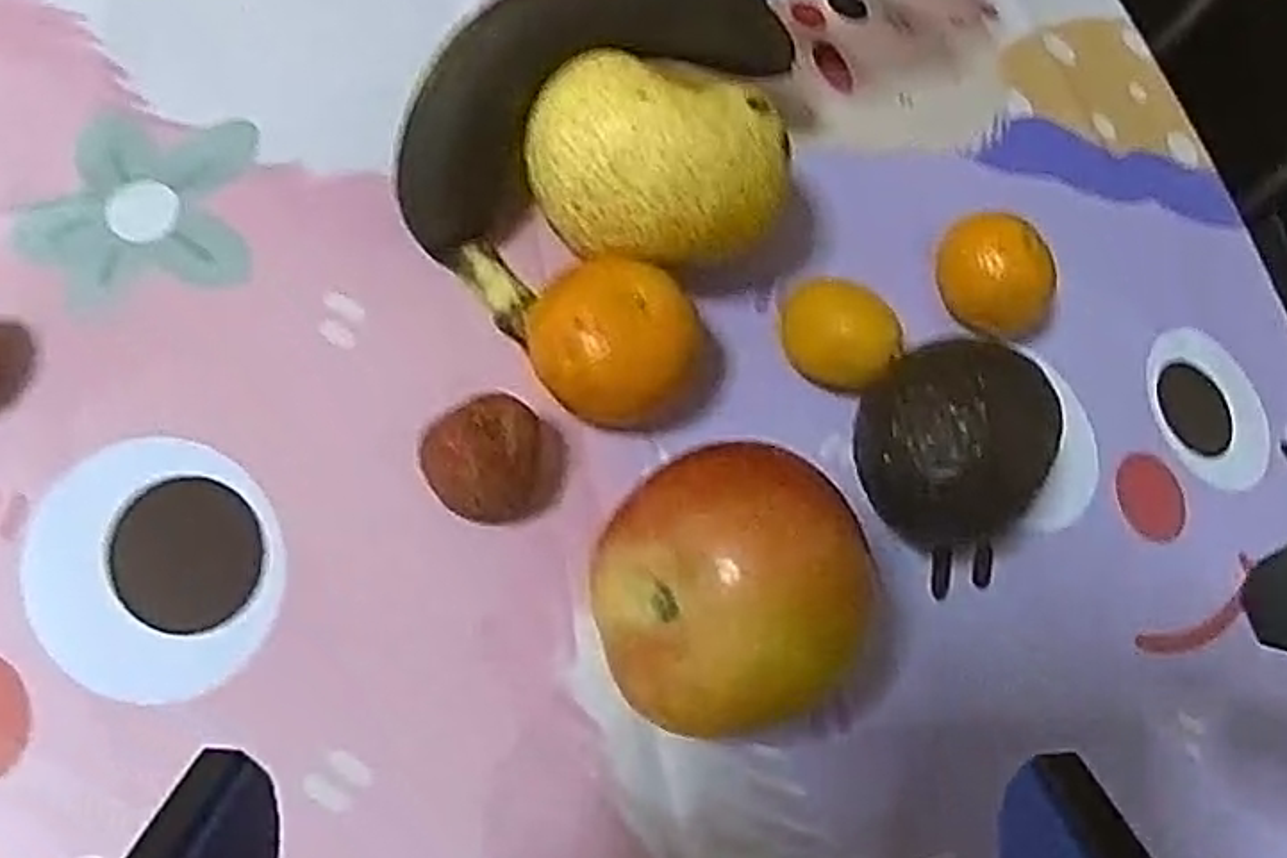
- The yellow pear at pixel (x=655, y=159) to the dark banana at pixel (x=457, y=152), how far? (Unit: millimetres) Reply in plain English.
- A straight line from the yellow pear at pixel (x=655, y=159) to the dark banana at pixel (x=457, y=152) would be 57 millimeters long.
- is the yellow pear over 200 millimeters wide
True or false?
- False.
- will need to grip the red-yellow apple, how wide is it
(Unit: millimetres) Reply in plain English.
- The real width of the red-yellow apple is roughly 64 millimeters.
